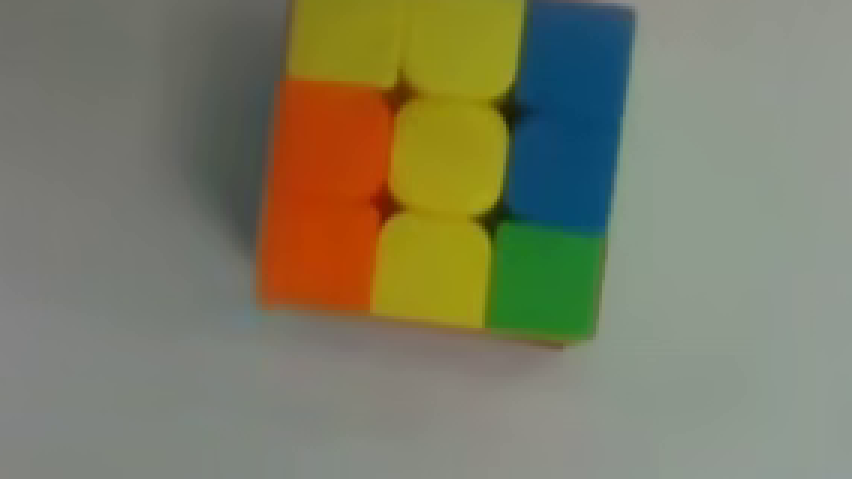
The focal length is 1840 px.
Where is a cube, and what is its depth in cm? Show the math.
Position in the image: (447, 152)
Opposite edges: (274, 133), (614, 179)
Size in the image = √((614 − 274)² + (179 − 133)²) = 343 px
Real size ≈ 5.5 cm
Distance = focal length × real size / size in the image = 1840 × 5.5 / 343 = 29.5 cm
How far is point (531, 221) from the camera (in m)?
0.301
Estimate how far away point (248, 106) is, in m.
0.350
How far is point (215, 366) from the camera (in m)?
0.354
